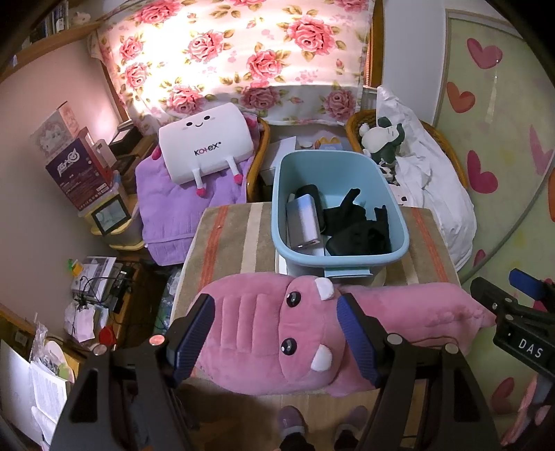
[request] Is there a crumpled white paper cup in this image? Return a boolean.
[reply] false
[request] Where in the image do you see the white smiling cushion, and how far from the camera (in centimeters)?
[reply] (x=205, y=149), 75 cm
